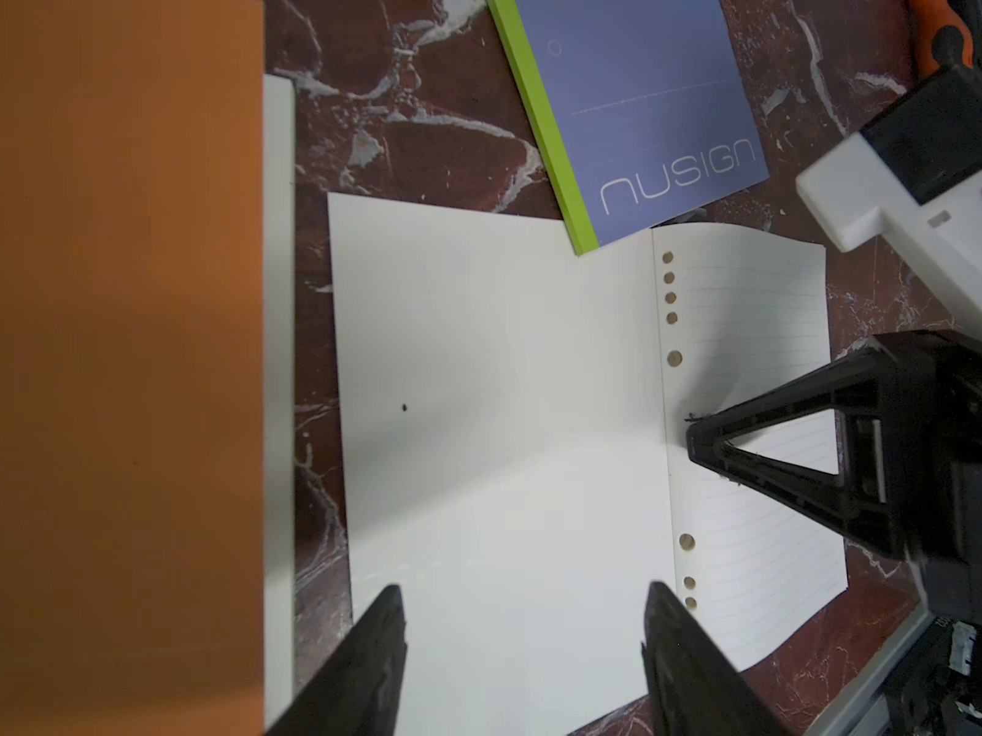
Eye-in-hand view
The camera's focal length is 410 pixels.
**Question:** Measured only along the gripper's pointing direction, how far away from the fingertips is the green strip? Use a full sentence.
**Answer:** In the pointing direction, the distance still to close between the jaws and the green strip is 15.3 centimetres.

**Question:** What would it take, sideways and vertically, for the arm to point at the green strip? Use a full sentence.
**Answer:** To line the gripper up with the green strip, it should move 0.1 centimetres left and 12.3 centimetres up.

